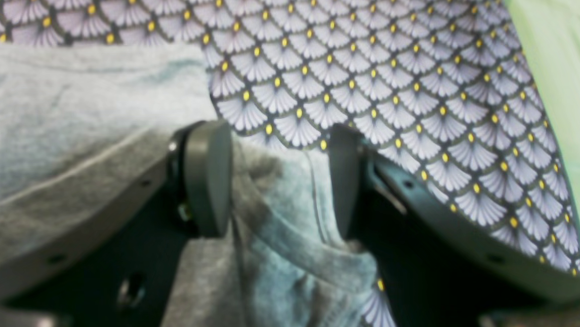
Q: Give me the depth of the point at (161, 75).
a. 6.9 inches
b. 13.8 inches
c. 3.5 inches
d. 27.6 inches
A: a
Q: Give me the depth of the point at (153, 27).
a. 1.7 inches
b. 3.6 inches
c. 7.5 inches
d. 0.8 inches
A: c
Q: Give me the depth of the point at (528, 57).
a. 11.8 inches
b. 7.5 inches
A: a
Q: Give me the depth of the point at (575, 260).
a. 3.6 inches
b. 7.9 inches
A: b
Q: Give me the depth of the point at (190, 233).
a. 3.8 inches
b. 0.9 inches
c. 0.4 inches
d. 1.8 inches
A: a
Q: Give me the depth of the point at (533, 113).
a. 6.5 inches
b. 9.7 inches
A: b
